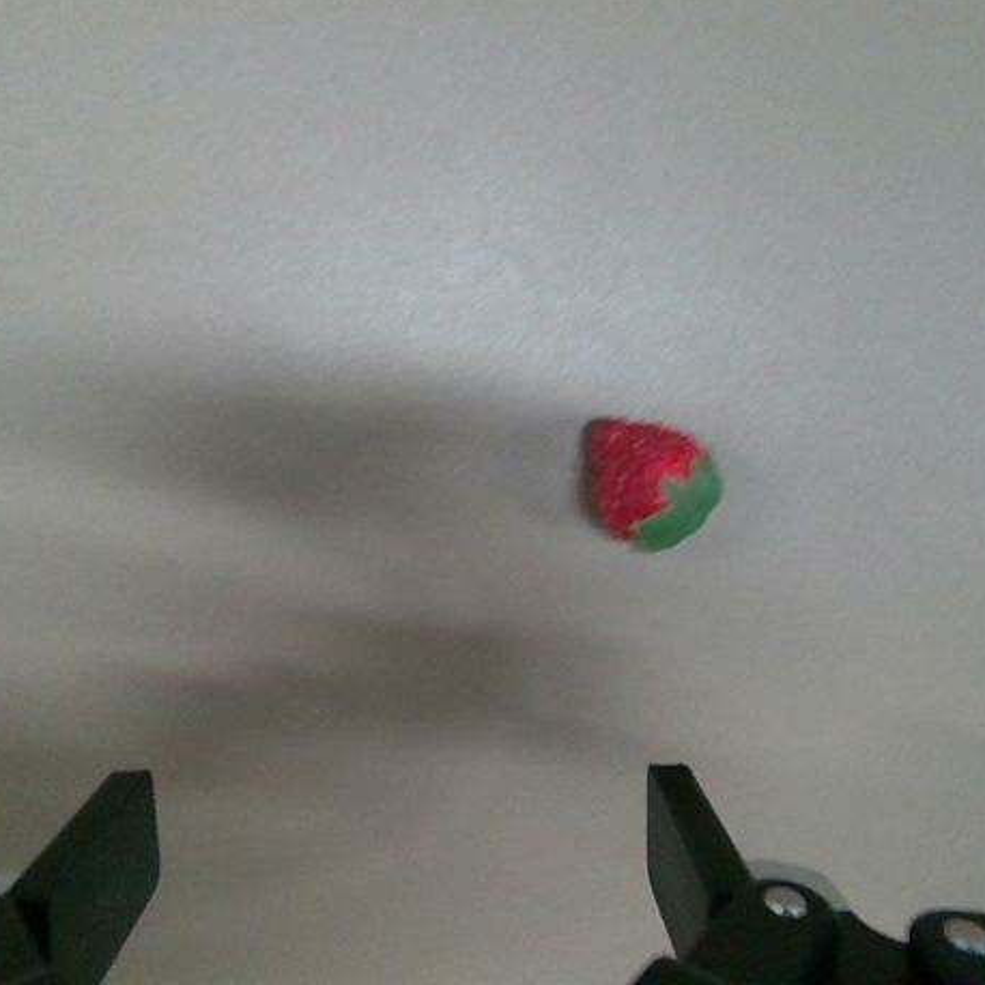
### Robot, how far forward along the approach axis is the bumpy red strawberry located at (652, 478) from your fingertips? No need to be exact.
about 5cm

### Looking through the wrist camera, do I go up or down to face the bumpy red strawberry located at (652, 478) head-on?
up

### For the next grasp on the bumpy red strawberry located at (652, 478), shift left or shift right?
right

